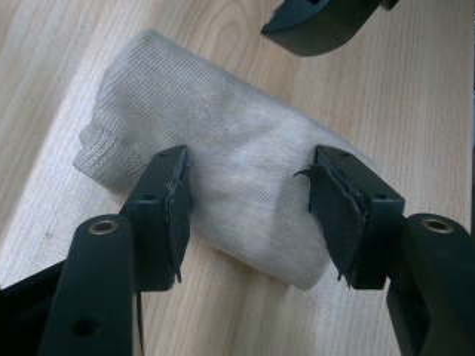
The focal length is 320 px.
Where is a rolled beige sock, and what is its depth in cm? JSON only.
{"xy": [226, 166], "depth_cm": 10.1}
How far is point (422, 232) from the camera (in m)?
0.065
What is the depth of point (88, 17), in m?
0.149
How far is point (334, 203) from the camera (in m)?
0.084
